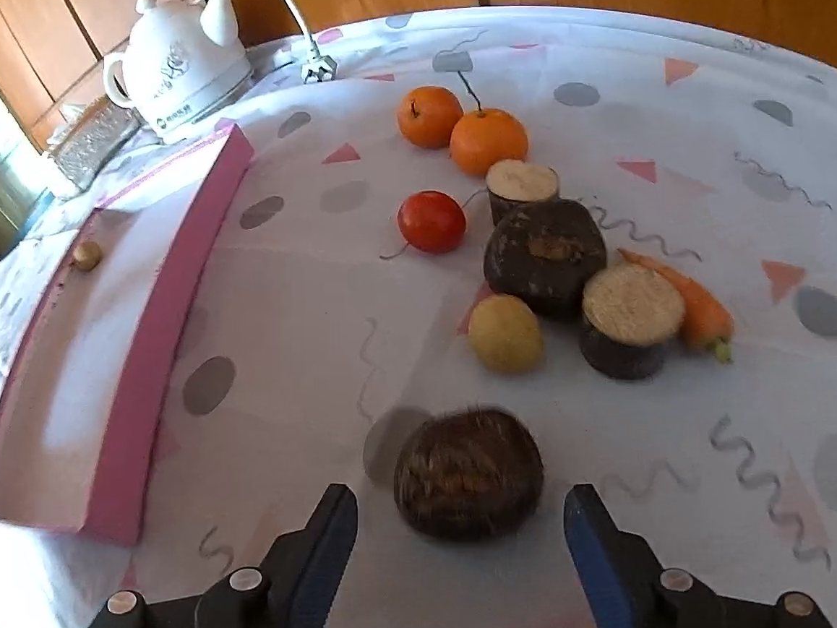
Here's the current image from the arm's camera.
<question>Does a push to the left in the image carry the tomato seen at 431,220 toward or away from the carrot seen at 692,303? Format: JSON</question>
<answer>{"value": "away from"}</answer>
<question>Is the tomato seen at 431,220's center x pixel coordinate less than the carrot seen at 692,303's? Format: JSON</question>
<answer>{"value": "yes"}</answer>
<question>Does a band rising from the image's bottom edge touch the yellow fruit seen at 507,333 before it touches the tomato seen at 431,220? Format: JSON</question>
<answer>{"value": "yes"}</answer>
